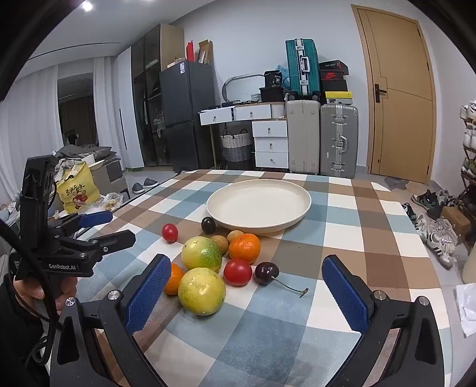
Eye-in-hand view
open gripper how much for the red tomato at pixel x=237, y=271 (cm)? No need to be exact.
4 cm.
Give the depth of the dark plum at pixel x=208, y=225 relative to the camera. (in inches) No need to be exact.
13 in.
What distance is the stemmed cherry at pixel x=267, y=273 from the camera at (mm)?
216 mm.
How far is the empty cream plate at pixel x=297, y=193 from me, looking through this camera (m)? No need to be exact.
0.41 m.
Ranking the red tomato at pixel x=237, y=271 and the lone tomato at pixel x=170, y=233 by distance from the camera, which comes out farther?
The lone tomato.
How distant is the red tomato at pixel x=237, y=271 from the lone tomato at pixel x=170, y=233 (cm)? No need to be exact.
16 cm.
